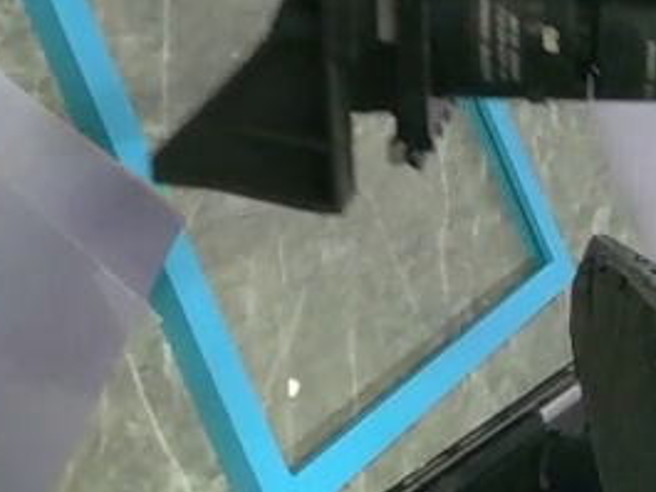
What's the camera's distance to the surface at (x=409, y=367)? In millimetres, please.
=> Roughly 635 millimetres from the viewpoint.
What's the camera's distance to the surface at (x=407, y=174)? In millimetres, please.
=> Roughly 677 millimetres from the viewpoint.
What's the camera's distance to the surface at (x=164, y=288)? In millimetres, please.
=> Roughly 501 millimetres from the viewpoint.
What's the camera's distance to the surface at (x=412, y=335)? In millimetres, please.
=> Roughly 643 millimetres from the viewpoint.
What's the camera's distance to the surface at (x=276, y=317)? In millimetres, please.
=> Roughly 564 millimetres from the viewpoint.
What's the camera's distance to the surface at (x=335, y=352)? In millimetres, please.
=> Roughly 591 millimetres from the viewpoint.
